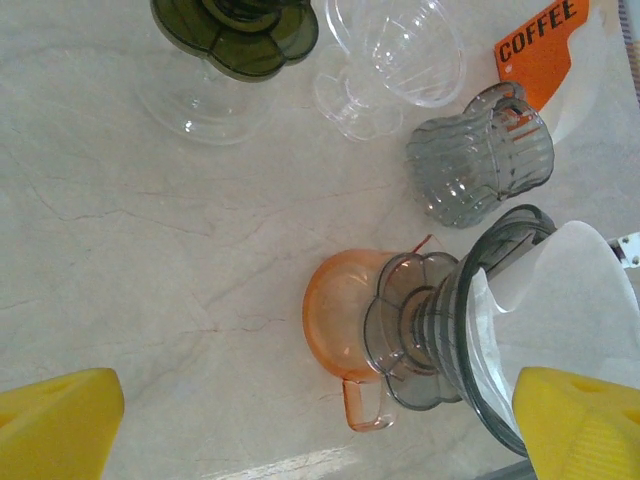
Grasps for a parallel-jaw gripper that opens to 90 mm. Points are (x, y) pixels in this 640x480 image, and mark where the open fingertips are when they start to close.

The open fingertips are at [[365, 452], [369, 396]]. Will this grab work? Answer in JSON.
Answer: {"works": true}

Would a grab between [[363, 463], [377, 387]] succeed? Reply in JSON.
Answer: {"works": true}

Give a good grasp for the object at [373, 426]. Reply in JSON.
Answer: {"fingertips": [[363, 446], [371, 401]]}

